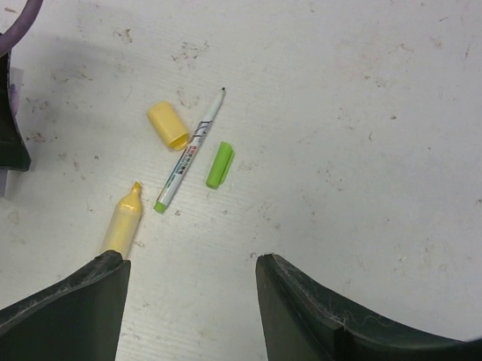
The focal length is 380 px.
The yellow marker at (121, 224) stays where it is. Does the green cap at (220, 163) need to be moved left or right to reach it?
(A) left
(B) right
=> A
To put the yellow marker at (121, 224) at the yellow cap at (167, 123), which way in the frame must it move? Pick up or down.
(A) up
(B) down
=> A
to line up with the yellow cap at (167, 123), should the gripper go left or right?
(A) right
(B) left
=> B
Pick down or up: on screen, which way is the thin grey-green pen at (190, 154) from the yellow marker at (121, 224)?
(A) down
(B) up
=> B
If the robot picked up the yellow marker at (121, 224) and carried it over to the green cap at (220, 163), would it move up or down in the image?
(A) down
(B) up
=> B
